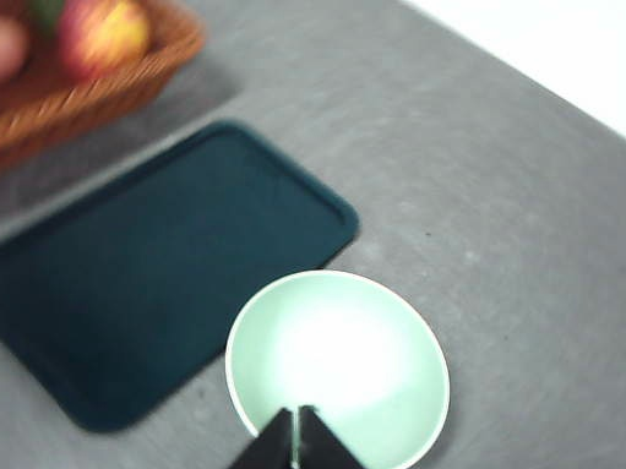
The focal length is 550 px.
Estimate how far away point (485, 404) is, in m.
0.40
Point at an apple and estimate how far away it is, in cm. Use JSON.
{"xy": [103, 33], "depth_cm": 42.2}
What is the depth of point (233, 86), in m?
0.53
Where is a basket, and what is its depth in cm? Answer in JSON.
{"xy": [37, 110], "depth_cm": 37.8}
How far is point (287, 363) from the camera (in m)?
0.39
